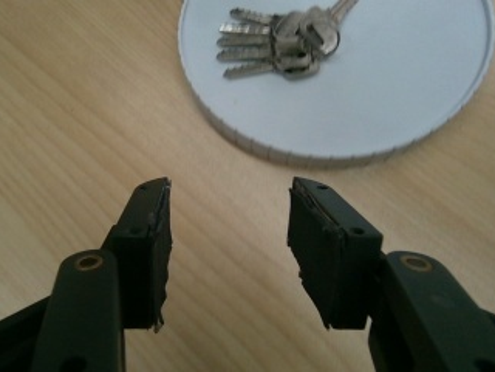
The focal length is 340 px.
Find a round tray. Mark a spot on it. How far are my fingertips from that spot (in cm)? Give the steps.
Where the fingertips would meet: at (228, 205), depth ≈ 11.2 cm
Round tray: at (399, 78), depth ≈ 17.4 cm
Ahead = object depth - fingertip depth = 17.4 - 11.2 = 6.2 cm
Right of the fingertips ≈ 9.4 cm
Down from the fingertips ≈ -6.3 cm
Straight-line distance = sqrt(ahead^2 + right^2 + down^2) = sqrt(6.2^2 + 9.4^2 + (-6.3)^2) = 12.9 cm
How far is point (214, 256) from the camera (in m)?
0.173
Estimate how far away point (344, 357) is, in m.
0.152
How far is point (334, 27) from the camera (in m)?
0.184
